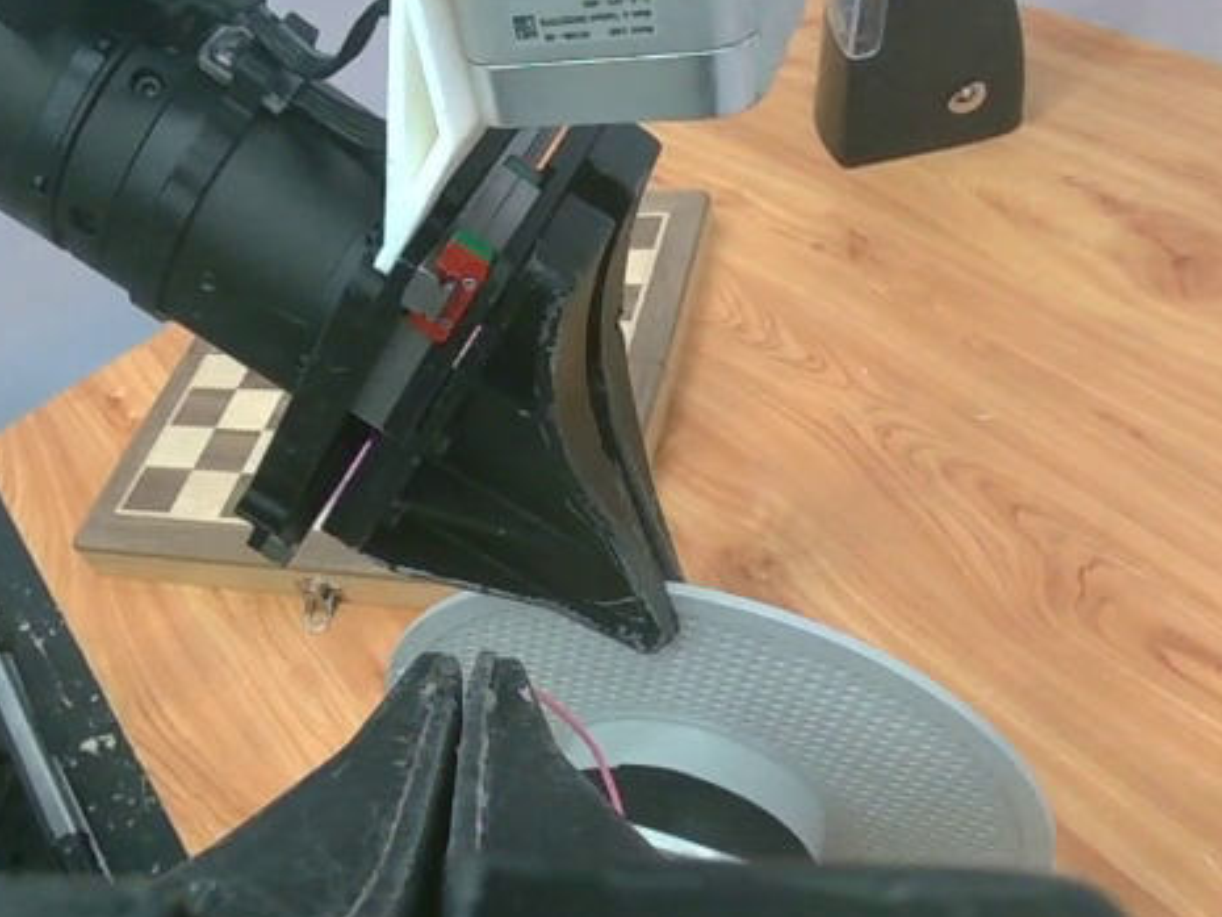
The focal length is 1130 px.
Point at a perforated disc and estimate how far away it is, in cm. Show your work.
Pixel: (768, 710)
Edges: (470, 594), (1053, 841)
Apparent size = √((1053 − 470)² + (841 − 594)²) = 633 px
Physical size ≈ 15.8 cm
Depth = focal length × physical size ÷ apparent size = 1130 × 15.8 ÷ 633 = 28.2 cm
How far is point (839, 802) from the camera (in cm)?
29.1
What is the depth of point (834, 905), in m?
0.033
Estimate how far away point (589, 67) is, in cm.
16.0
